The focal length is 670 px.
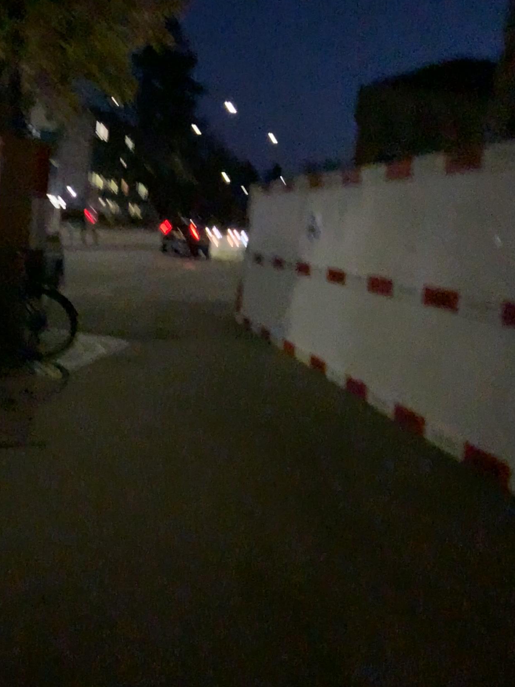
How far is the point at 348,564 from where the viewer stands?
295 cm

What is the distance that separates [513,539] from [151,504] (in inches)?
73.0

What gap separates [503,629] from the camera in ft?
8.39

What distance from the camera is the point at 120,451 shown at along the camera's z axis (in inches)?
157

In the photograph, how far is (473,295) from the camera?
4589mm

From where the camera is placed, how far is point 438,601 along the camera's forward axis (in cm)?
272

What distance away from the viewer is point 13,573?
2.53 metres

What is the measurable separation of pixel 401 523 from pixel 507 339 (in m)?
1.47

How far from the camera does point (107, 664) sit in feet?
6.81

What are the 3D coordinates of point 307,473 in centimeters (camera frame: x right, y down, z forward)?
(30, 79, 404)

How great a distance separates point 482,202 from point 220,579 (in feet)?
10.2

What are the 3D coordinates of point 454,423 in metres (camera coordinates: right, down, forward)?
(1.38, 0.56, 4.71)

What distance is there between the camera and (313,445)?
4611 millimetres

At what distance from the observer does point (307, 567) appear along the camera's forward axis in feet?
9.42

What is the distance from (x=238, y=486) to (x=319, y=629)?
1349mm

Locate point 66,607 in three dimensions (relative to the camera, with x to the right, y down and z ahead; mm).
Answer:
(-675, 937, 2349)
